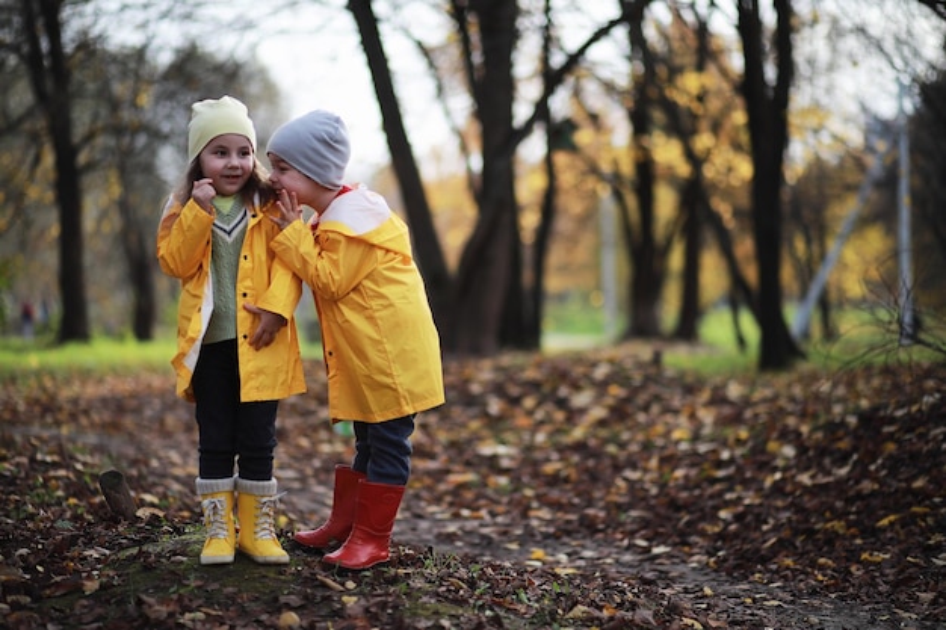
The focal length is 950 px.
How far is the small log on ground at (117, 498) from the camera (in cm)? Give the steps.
Edge pixels: (107, 470), (128, 520)
True span ≈ 26.1 cm
Span in pixels = √((128 - 107)² + (520 - 470)²) = 54 px
Distance = focal length × true span / span in pixels = 950 × 26.1 / 54 = 459.2 cm
